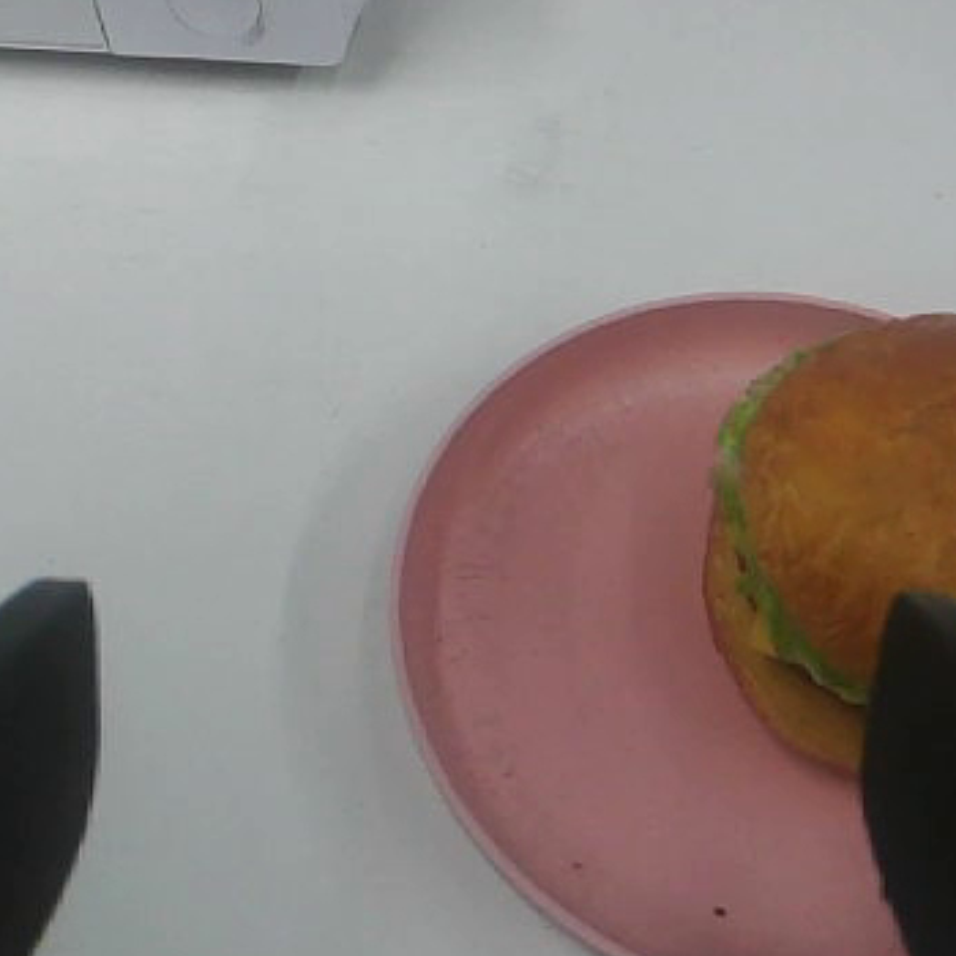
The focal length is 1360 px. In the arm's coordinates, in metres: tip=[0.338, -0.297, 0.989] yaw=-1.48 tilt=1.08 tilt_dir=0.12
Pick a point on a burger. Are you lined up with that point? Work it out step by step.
Burger: pixel (954, 490)
Where the gripper would land, going straight down: below the picture
Gap right in the picture ≈ 0.091 m
Gap up in the picture ≈ 0.103 m
Picture right, in the arm's axes = (cos(yaw), sin(yaw)) = (cos(-1.48), sin(-1.48)) = (0.091, -0.996)
Picture up, in the arm's axes = (-sin(yaw), cos(yaw)) = (0.996, 0.091)
Move = gap right × picture right + gap up × picture up = 0.091 × (0.091, -0.996) + 0.103 × (0.996, 0.091) = (0.111, -0.081) m
Goal = tip + move = (0.338, -0.297) + (0.111, -0.081) = (0.449, -0.378) m
Length of the move = √(0.111² + (-0.081)²) = 0.137 m
Lined up (within 0.02 m)? 0.137 ≥ 0.02, so no
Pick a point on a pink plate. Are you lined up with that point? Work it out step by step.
Pink plate: pixel (564, 656)
Where the gripper would land, going straight down: below the picture
Gap right in the picture ≈ 0.012 m
Gap up in the picture ≈ 0.119 m
Picture right, in the arm's axes = (cos(yaw), sin(yaw)) = (cos(-1.48), sin(-1.48)) = (0.091, -0.996)
Picture up, in the arm's axes = (-sin(yaw), cos(yaw)) = (0.996, 0.091)
Move = gap right × picture right + gap up × picture up = 0.012 × (0.091, -0.996) + 0.119 × (0.996, 0.091) = (0.120, -0.001) m
Goal = tip + move = (0.338, -0.297) + (0.120, -0.001) = (0.458, -0.298) m
Length of the move = √(0.120² + (-0.001)²) = 0.120 m
Lined up (within 0.02 m)? 0.120 ≥ 0.02, so no
